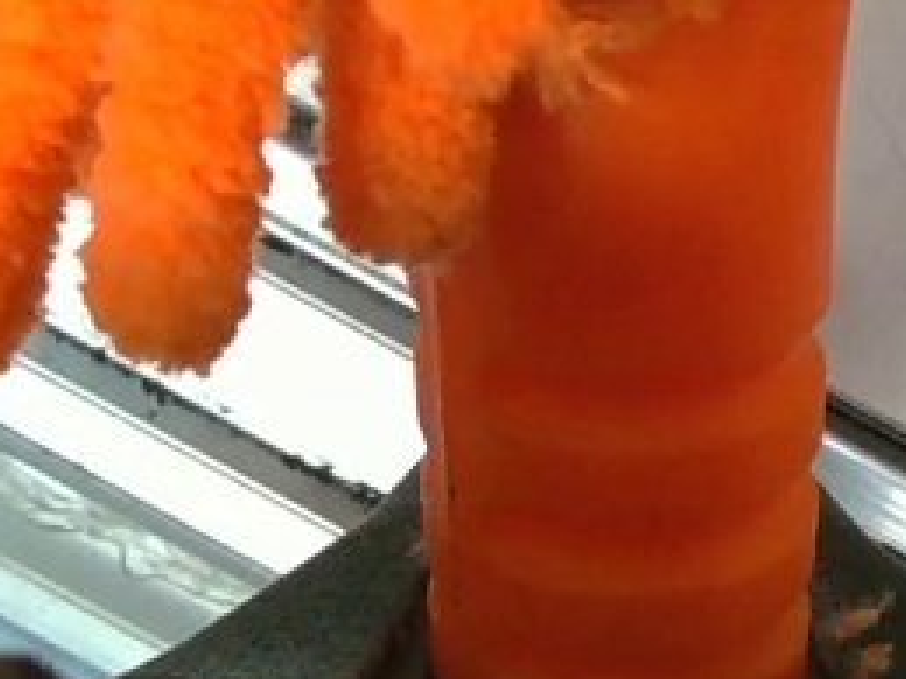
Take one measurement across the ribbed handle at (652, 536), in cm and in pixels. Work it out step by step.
Real size ~ 2.3 cm
Edge pixels: (428, 524), (809, 546)
Apparent size = sqrt((809 - 428)**2 + (546 - 524)**2) = 382 px
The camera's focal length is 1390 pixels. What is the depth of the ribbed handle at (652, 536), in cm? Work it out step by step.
Distance from the camera = focal length * real size / apparent size = 1390 * 2.3 / 382 = 8.4 cm
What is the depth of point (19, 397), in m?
0.201
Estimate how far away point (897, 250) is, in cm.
18.5
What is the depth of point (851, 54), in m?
0.179
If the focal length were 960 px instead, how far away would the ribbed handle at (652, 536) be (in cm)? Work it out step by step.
Distance from the camera = focal length * real size / apparent size = 960 * 2.3 / 382 = 5.8 cm
